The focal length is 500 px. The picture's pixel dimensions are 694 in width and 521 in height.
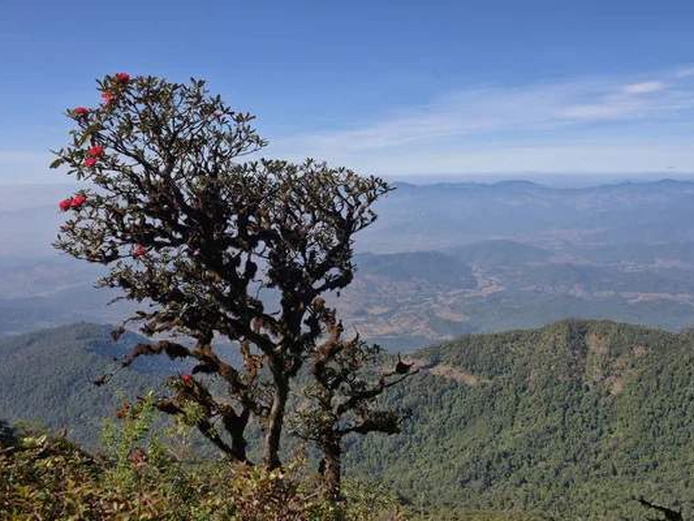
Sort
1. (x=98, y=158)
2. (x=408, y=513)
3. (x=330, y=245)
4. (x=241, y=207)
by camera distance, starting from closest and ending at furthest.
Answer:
(x=408, y=513) < (x=98, y=158) < (x=241, y=207) < (x=330, y=245)

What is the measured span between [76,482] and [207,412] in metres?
5.33

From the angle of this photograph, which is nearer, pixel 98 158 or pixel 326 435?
pixel 98 158

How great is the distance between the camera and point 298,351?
10840mm

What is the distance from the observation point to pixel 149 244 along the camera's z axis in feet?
30.7

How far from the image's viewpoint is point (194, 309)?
31.5 ft

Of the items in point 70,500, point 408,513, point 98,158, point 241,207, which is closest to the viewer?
point 70,500

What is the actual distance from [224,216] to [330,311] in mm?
3984

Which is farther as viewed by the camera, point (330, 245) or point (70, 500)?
point (330, 245)

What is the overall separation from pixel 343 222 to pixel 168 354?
485 centimetres

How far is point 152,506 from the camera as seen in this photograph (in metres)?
4.09

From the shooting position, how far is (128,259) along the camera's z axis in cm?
1069

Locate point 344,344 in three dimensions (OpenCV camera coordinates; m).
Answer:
(-0.06, 1.98, 11.74)

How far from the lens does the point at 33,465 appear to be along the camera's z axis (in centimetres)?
509

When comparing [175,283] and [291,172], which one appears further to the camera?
[291,172]

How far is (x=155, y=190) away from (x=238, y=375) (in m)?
4.55

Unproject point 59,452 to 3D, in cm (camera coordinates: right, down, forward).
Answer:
(-336, 224, 576)

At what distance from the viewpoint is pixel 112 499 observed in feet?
14.2

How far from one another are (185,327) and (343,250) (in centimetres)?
386

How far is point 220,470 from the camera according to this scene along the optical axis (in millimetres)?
6827

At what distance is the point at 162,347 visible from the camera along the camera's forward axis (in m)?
9.91

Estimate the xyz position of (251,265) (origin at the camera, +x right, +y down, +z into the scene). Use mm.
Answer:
(-1989, 95, 10367)

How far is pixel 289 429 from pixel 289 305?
119 inches
